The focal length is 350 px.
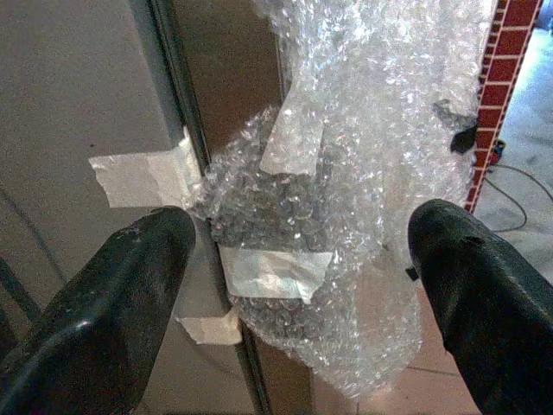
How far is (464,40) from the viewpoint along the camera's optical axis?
21.0 cm

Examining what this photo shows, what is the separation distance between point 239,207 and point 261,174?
0.026 meters

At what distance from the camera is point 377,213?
21.5 cm

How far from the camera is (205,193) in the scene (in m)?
0.201

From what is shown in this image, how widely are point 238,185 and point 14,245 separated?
22.7 centimetres

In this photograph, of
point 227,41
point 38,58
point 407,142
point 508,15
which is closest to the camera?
point 227,41

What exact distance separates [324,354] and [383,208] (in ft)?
0.388

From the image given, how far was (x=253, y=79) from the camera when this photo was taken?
161 mm

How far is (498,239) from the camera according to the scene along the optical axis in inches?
2.93

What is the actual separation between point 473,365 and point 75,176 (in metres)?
0.236

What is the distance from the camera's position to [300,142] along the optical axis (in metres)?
0.175

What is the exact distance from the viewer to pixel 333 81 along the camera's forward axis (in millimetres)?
169

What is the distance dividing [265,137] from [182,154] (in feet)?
0.167

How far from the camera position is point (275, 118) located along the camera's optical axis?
16.8 cm

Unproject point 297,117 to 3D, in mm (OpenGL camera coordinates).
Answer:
(9, 42, -168)

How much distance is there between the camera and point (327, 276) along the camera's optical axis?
214 millimetres

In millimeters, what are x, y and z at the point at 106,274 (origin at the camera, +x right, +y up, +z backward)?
(-31, -13, -64)

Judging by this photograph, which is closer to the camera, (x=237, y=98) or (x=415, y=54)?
(x=237, y=98)

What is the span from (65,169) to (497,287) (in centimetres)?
24.0

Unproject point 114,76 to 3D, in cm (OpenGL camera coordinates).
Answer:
(-8.2, 6.4, -17.6)

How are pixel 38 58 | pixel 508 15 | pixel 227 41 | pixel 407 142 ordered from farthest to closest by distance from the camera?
pixel 508 15 > pixel 407 142 > pixel 38 58 > pixel 227 41

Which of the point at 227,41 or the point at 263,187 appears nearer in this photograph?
the point at 227,41
